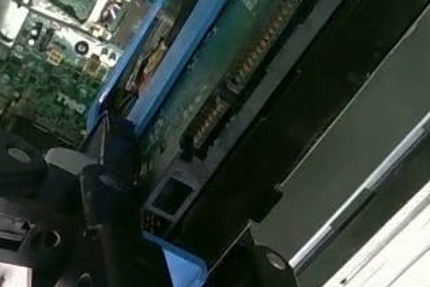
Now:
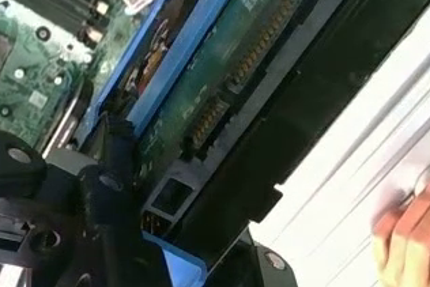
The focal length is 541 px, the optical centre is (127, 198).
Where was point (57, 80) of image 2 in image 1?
hidden
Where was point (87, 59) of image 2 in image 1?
hidden
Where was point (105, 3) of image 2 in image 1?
out of view
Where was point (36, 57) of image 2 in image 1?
hidden
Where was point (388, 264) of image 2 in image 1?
out of view
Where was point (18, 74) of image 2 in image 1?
hidden
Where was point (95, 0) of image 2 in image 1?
out of view
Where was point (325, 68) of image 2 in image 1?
moved
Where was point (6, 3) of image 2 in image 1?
out of view
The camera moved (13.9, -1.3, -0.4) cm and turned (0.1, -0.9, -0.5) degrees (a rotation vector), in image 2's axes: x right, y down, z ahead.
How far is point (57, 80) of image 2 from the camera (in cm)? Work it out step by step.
Match in image 1: hidden, so can't triangulate
Depth by eye ≈ 42.7 cm
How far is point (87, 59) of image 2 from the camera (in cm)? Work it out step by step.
Match in image 1: hidden, so can't triangulate
Depth by eye ≈ 42.3 cm
